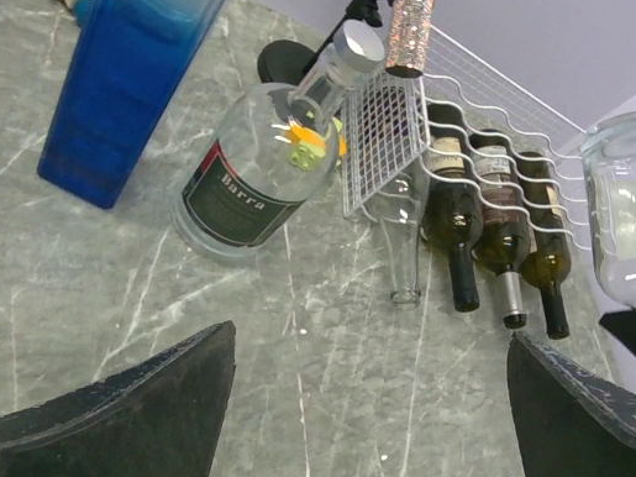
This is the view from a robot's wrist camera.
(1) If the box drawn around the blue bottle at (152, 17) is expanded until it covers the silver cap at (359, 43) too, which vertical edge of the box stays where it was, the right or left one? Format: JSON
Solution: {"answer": "left"}
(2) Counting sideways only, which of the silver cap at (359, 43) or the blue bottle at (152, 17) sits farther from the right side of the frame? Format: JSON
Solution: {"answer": "the blue bottle"}
